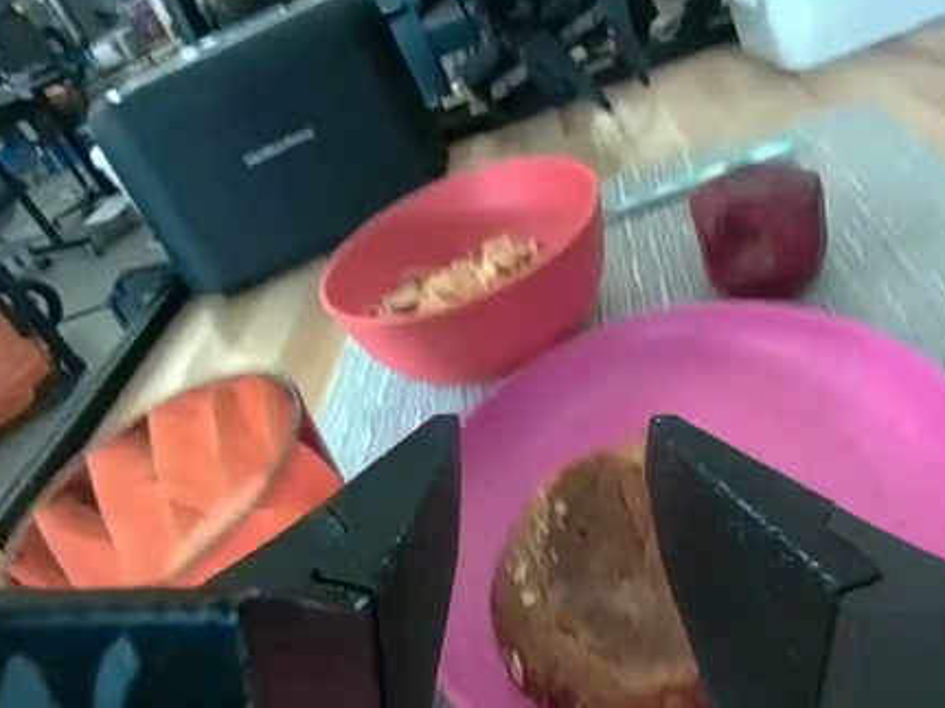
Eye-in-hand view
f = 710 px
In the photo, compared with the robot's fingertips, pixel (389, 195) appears higher.
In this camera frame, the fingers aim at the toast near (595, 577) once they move down.
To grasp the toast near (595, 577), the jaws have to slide right.
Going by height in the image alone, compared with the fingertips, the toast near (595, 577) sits lower.
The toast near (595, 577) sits 22.8 cm from the camera.
